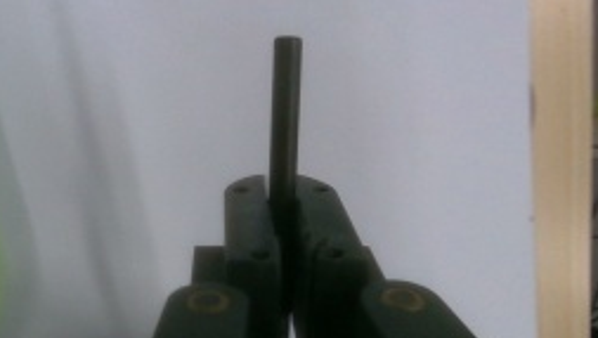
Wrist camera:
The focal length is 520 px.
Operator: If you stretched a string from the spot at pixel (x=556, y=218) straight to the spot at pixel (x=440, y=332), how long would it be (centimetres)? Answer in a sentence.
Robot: From the spot at pixel (x=556, y=218) to the spot at pixel (x=440, y=332) it is 28.2 cm.
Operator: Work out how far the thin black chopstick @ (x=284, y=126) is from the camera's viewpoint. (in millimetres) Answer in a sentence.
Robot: The thin black chopstick @ (x=284, y=126) appears at a camera distance of 94 mm.
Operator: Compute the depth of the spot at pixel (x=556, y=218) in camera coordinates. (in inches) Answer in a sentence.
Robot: The spot at pixel (x=556, y=218) sits 12.4 in from the camera.
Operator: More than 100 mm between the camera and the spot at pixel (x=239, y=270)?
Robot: No.
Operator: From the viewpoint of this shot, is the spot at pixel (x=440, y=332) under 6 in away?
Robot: Yes.
